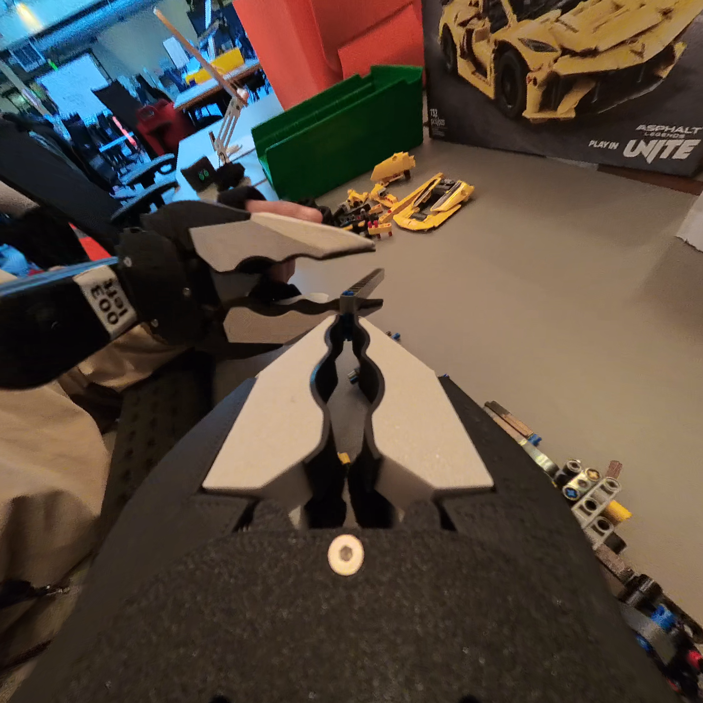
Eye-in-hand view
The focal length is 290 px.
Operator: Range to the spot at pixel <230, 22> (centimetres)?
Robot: 312.2
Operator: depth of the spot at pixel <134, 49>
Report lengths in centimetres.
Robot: 450.0
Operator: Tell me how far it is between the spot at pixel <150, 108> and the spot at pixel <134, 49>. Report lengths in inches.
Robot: 151.5
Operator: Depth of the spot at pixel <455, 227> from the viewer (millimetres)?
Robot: 359
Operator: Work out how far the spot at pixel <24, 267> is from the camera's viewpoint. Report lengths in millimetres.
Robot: 2295
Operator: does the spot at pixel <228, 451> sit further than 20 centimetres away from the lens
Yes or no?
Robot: no
